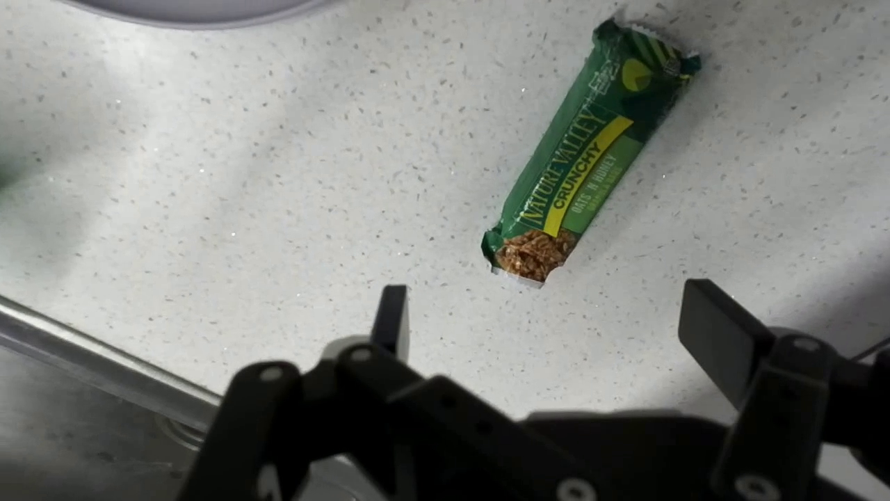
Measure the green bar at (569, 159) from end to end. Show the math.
Real span ~ 13.5 cm
Edge pixels: (492, 270), (657, 35)
Span in pixels = sqrt((657 - 492)**2 + (270 - 35)**2) = 287 px
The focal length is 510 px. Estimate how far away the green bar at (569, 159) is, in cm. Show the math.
Depth = focal length * real span / span in pixels = 510 * 13.5 / 287 = 24.0 cm
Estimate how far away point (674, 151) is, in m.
0.255
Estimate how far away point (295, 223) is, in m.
0.276
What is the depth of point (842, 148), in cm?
25.5
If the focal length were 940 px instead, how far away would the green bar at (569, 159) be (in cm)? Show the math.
Depth = focal length * real span / span in pixels = 940 * 13.5 / 287 = 44.2 cm
